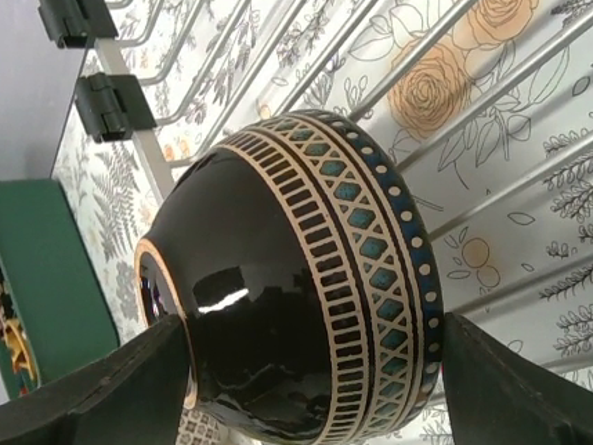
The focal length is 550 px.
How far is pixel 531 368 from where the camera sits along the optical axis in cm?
9.8

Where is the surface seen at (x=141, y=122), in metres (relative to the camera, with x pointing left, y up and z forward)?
(0.072, 0.047, 0.261)

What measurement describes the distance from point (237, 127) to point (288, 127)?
0.177m

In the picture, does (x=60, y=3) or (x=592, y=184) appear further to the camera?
(x=60, y=3)

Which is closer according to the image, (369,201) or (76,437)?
(76,437)

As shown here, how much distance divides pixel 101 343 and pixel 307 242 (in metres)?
0.494

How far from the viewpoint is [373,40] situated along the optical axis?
0.224 m

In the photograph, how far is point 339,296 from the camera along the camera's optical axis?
12.7 centimetres

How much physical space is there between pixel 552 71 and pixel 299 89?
125 mm

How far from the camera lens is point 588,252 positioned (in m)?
0.168

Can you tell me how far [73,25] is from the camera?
261mm

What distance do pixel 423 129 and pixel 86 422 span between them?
0.169m

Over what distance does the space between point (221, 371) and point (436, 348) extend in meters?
0.056

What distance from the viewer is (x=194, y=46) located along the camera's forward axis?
337mm

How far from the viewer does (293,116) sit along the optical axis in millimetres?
152

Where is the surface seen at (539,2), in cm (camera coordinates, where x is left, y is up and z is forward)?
(-7.5, 6.8, 16.8)

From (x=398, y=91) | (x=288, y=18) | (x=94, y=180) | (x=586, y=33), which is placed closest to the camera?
(x=586, y=33)

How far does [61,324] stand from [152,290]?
436mm

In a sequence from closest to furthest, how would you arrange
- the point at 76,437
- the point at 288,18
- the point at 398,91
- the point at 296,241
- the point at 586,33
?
the point at 76,437 < the point at 296,241 < the point at 586,33 < the point at 398,91 < the point at 288,18

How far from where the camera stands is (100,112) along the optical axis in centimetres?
25.3

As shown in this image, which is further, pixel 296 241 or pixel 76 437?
pixel 296 241

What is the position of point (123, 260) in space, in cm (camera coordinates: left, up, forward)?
(16.1, -3.6, 51.3)

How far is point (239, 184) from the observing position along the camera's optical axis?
135 millimetres
